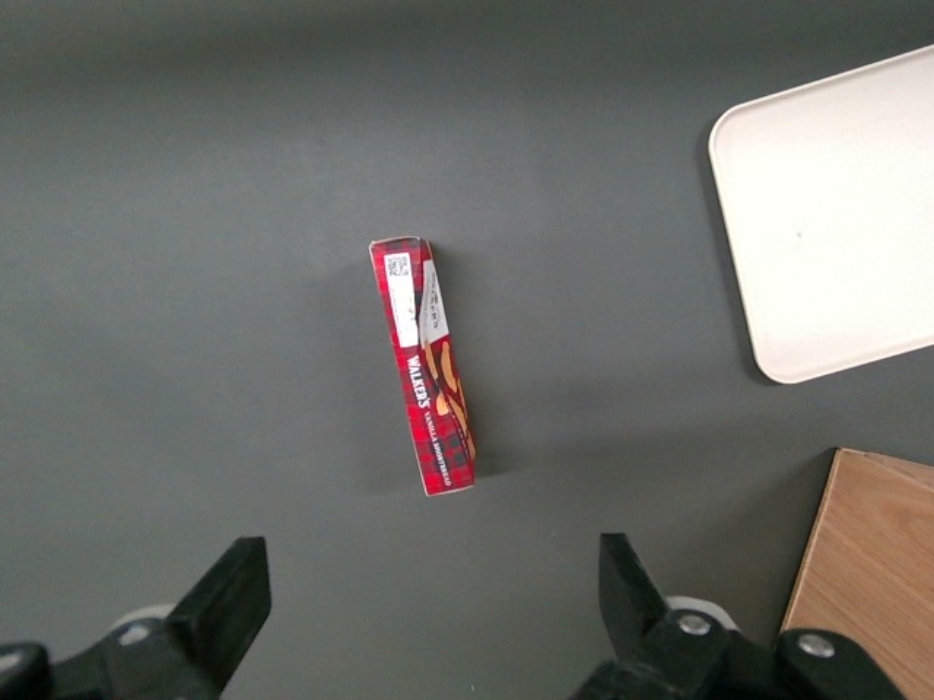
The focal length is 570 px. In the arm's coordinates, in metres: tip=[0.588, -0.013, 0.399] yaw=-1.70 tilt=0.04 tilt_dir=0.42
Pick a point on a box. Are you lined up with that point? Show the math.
Box: at (426, 365)
Going straight down, the gripper lands at: (464, 357)
Error right in the image: about -0.028 m
Error up in the image: about 0.006 m
Image right, in the arm's axes = (cos(yaw), sin(yaw)) = (cos(-1.70), sin(-1.70)) = (-0.129, -0.992)
Image up, in the arm's axes = (-sin(yaw), cos(yaw)) = (0.992, -0.129)
Move = error right * image right + error up * image up = -0.028 * (-0.129, -0.992) + 0.006 * (0.992, -0.129) = (0.010, 0.027) m
Target = tip + move = (0.588, -0.013) + (0.010, 0.027) = (0.598, 0.014) m
Length of the move = sqrt(0.010^2 + 0.027^2) = 0.029 m
Lined up (within 0.02 m)? 0.029 >= 0.02, so no
